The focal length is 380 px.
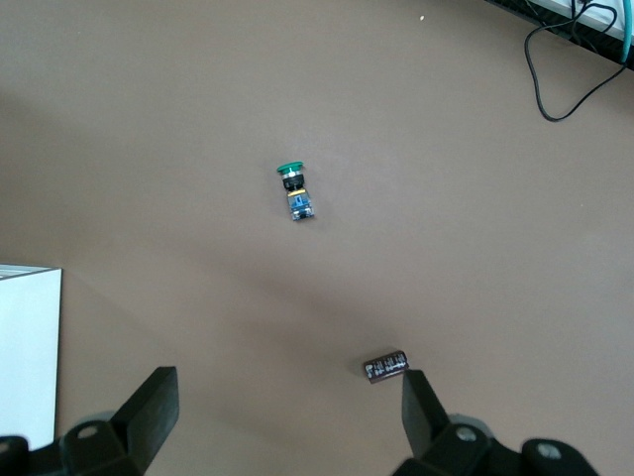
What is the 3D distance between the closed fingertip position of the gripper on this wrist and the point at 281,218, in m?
0.408

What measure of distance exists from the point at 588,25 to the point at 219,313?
655 millimetres

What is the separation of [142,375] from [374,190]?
44.7cm

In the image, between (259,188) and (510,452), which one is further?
(259,188)

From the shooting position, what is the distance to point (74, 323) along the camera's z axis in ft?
1.894

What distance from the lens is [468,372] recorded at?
1.866 feet

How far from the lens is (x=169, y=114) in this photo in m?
0.552

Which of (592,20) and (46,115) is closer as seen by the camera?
(592,20)

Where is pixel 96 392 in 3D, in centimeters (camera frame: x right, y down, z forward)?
(-34.3, 23.4, 58.3)

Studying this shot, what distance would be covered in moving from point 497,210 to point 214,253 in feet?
1.368

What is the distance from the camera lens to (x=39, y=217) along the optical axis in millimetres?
567

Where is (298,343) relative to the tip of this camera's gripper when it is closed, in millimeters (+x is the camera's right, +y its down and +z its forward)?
(-20, 95, 408)

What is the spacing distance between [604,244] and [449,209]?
23.2 centimetres

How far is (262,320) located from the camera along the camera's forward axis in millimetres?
570

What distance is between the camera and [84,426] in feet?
0.351

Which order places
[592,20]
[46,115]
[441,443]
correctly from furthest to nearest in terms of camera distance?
[46,115] → [592,20] → [441,443]

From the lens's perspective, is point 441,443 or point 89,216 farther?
point 89,216

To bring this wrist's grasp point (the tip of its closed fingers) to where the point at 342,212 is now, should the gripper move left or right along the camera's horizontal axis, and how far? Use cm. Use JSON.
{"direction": "right", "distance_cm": 4.4}

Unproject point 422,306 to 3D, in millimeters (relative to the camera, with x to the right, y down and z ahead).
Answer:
(151, 99, 563)

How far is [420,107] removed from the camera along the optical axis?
54.3 centimetres

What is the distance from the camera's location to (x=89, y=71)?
550 mm

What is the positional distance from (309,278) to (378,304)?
109 millimetres

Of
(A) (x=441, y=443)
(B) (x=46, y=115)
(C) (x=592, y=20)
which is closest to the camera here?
(A) (x=441, y=443)

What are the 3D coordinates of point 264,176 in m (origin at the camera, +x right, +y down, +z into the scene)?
(-0.079, -0.092, 0.556)

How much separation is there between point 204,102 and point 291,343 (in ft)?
1.226

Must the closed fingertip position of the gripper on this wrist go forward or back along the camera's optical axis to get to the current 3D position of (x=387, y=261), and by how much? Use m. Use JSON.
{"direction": "forward", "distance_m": 0.396}

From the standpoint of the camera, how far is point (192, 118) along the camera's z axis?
552mm
